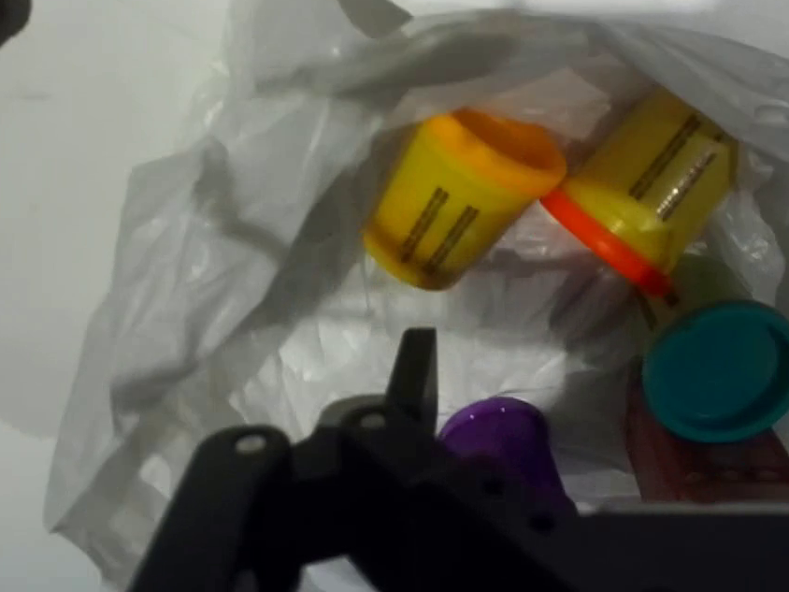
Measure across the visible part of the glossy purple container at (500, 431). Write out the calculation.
True size: about 4.9 cm
Edges: (464, 407), (563, 484)
Size in the image = sqrt((563 - 464)^2 + (484 - 407)^2) = 125 px
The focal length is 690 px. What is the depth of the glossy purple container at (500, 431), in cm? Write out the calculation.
Distance from the camera = focal length * true size / size in the image = 690 * 4.9 / 125 = 27.0 cm
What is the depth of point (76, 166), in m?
0.237
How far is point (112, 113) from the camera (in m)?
0.230
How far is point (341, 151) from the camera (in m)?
0.166
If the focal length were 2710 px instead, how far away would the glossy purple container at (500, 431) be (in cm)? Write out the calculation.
Distance from the camera = focal length * true size / size in the image = 2710 * 4.9 / 125 = 106.2 cm
